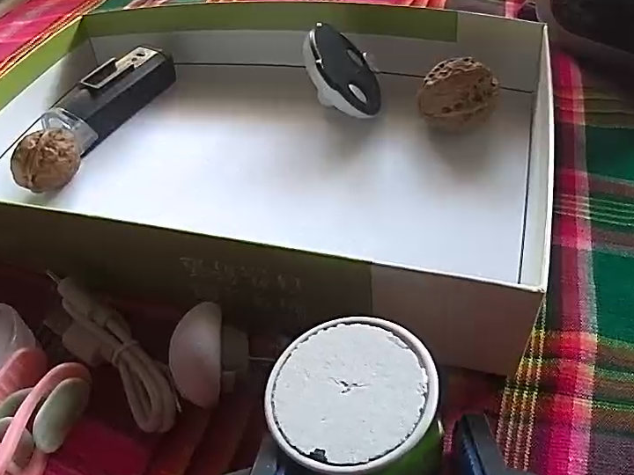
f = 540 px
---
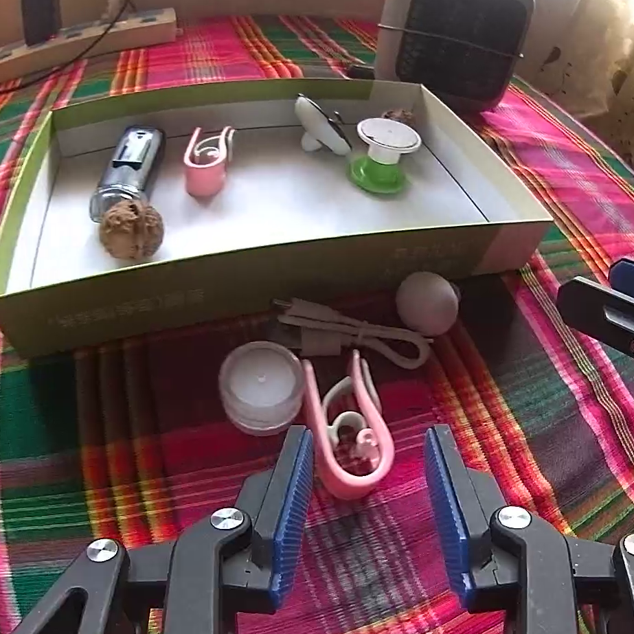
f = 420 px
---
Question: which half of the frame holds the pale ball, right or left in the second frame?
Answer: right

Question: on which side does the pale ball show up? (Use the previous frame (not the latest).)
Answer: left

